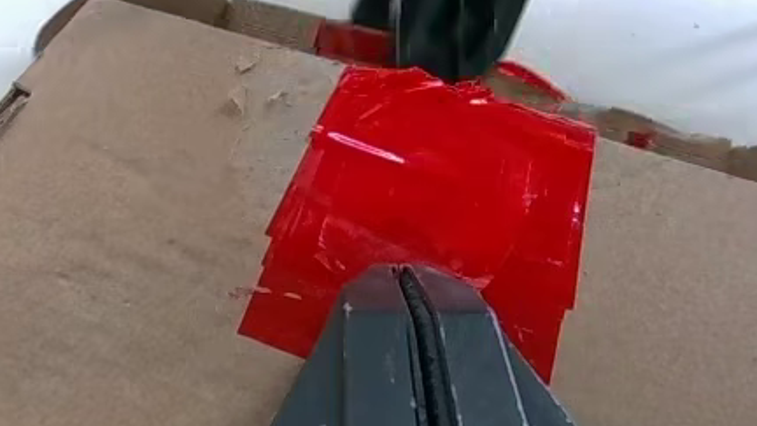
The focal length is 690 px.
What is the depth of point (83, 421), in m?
0.094
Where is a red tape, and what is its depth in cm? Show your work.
Location: (433, 198)
Endpoints: (283, 196), (579, 264)
Size in the image = sqrt((579 - 283)^2 + (264 - 196)^2) = 304 px
Real size ≈ 4.9 cm
Depth = focal length * real size / size in the image = 690 * 4.9 / 304 = 11.1 cm
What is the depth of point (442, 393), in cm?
6.6
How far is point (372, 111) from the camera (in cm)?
12.0
